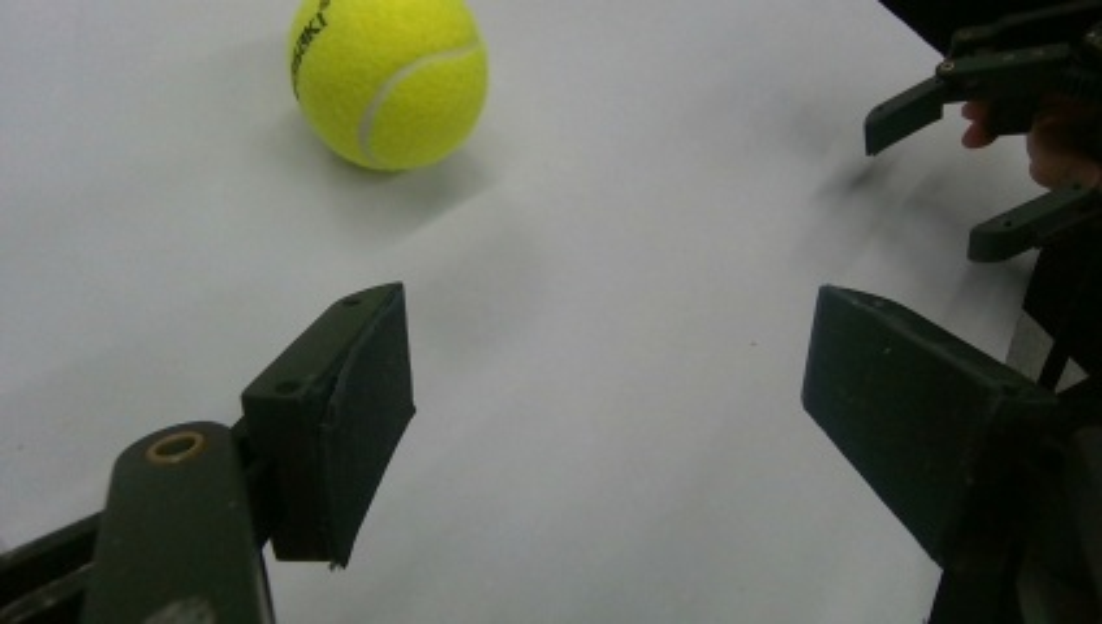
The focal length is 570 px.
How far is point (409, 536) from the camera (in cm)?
16.5
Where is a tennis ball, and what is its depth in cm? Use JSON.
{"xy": [383, 55], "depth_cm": 16.4}
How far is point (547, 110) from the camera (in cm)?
26.1
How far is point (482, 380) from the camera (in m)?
0.19
